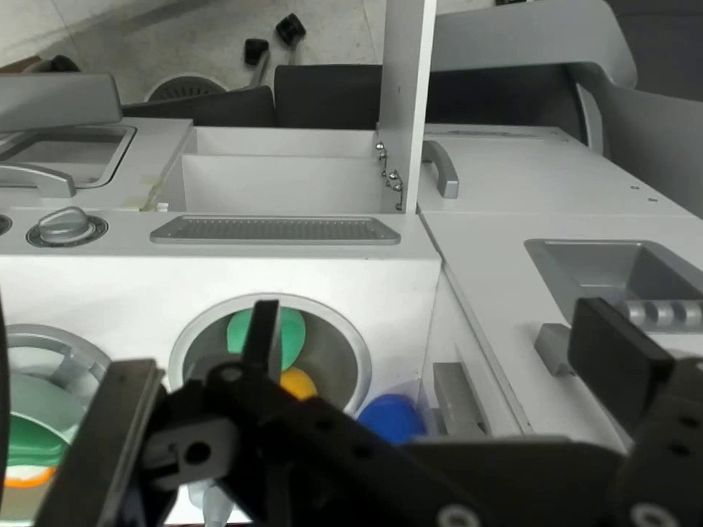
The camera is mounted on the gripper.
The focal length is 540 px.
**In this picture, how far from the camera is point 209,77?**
117.7 cm

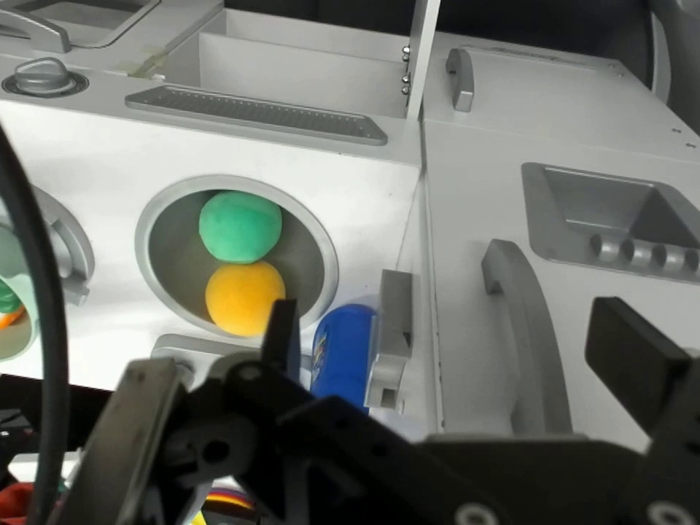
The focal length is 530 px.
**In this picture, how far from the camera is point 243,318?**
43.2 cm

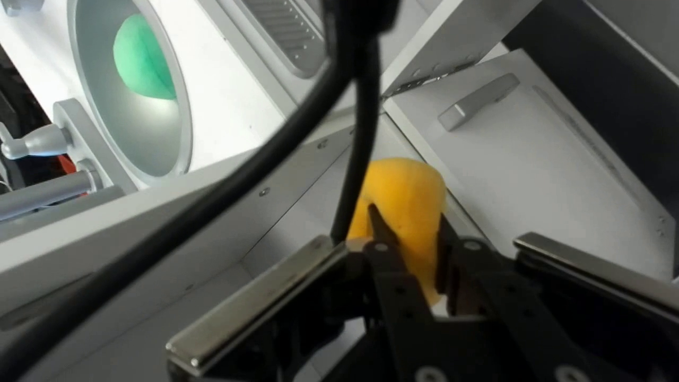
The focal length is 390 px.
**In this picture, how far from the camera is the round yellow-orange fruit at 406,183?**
15.7 cm

